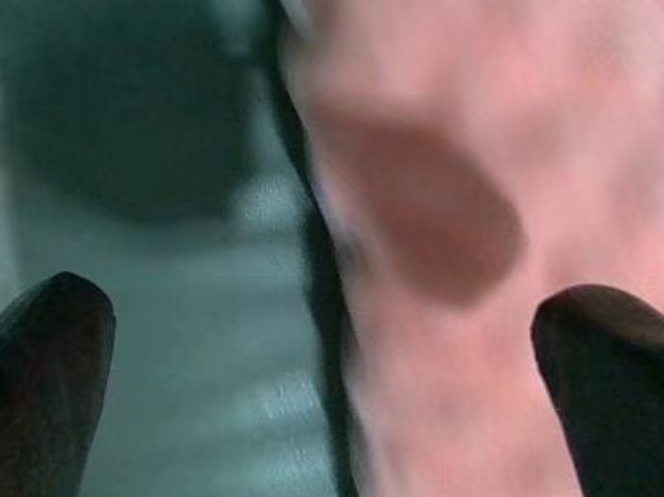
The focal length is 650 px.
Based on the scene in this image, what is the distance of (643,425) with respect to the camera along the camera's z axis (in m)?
0.077

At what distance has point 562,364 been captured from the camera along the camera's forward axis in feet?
0.327

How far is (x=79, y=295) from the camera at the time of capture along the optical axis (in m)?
0.093

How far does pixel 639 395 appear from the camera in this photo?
7.7 cm

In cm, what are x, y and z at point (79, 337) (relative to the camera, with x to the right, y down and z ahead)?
(-3.5, 1.2, 8.6)

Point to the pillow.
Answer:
(528,206)

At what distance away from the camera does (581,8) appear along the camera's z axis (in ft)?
0.377

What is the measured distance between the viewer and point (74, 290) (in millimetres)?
93

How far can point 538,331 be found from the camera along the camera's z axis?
0.353 ft

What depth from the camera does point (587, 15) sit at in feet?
0.377
